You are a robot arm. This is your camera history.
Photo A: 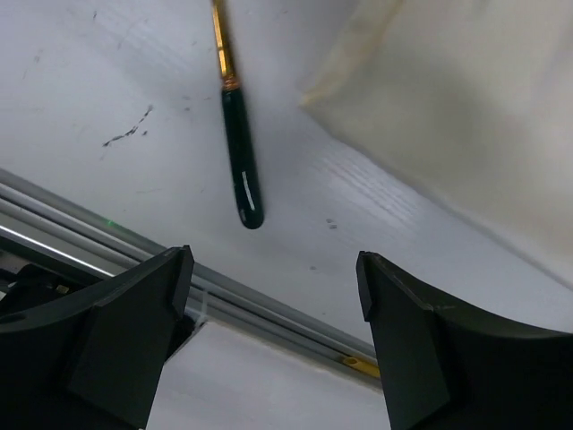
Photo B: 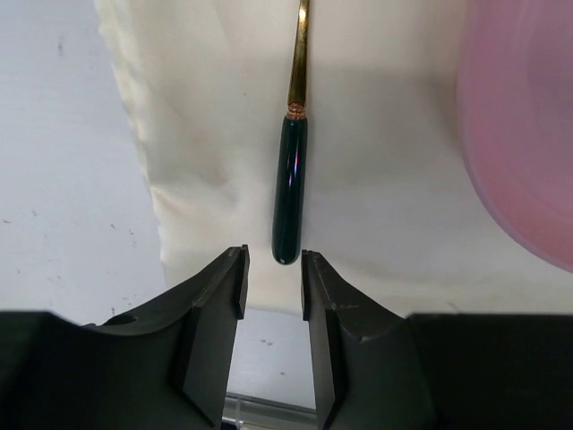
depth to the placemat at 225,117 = 16 cm.
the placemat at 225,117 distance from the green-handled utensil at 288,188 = 4 cm.
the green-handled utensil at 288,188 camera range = 17 cm.
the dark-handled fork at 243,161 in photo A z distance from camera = 18 cm.
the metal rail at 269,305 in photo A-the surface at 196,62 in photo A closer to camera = The surface at 196,62 in photo A.
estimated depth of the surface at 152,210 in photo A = 22 cm.
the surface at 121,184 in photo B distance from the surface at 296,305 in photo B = 12 cm.
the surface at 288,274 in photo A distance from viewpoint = 24 cm.
